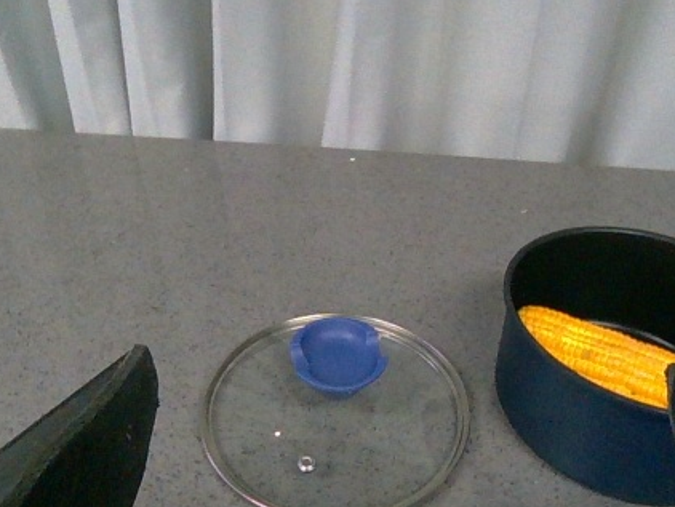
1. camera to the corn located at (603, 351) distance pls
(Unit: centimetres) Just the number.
39.2
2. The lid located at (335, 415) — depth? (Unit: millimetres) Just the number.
409
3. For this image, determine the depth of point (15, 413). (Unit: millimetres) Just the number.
411
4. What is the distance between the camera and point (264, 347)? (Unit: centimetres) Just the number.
46.0
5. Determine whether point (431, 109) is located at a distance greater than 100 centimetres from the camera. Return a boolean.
false
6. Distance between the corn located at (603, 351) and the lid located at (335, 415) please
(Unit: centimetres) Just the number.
17.2
